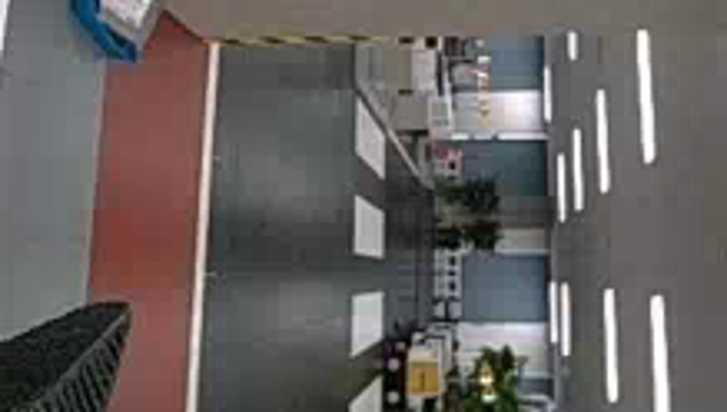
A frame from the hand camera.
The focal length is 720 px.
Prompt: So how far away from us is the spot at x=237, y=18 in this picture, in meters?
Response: 2.795 meters

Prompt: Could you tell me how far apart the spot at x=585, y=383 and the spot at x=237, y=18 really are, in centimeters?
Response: 891.3 centimeters

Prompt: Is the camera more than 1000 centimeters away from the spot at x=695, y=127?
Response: no

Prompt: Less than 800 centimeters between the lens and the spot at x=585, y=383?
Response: no

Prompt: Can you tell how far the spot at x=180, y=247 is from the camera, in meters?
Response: 2.978 meters

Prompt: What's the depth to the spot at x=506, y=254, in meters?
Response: 14.995 meters

